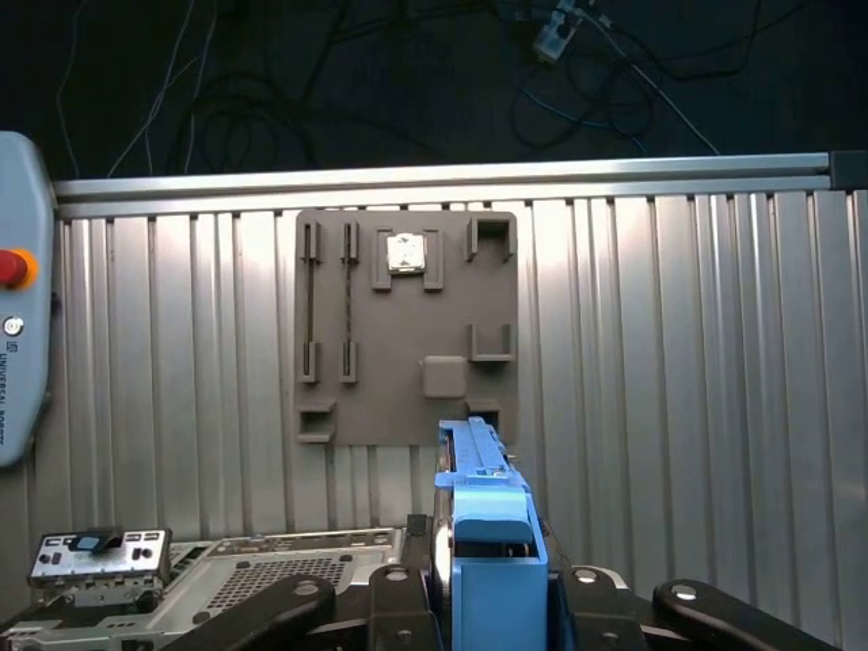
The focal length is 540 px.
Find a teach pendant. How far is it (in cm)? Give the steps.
Position in the image: (21, 300)
Endpoints: (27, 139), (27, 450)
Apparent span = 450 - 139 = 311 px
Actual span: about 27.9 cm
Distance = focal length * actual span / apparent span = 540 * 27.9 / 311 = 48.4 cm
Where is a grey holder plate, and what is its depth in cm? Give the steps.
Position in the image: (408, 368)
Endpoints: (406, 210), (406, 445)
Apparent span = 445 - 210 = 235 px
Actual span: about 21.8 cm
Distance = focal length * actual span / apparent span = 540 * 21.8 / 235 = 50.1 cm
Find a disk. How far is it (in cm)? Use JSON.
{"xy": [478, 521], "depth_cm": 11.0}
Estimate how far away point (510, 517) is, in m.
0.11
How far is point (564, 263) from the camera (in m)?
0.51
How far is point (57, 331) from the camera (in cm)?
49.9
